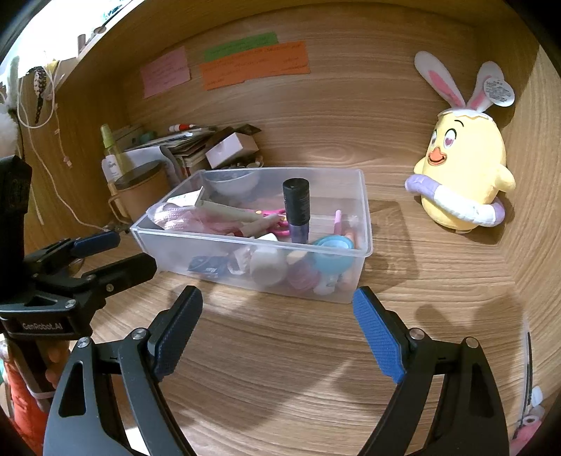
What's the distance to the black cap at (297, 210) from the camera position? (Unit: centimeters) That's 21.1 centimeters.
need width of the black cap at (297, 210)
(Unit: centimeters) Maybe 2.4 centimeters.
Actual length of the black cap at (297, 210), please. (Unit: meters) It's about 0.048 meters long.
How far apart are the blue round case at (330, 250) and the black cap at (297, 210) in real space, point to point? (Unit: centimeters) 6.9 centimeters or so.
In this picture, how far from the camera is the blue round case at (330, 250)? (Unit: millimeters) That's 155 millimeters.
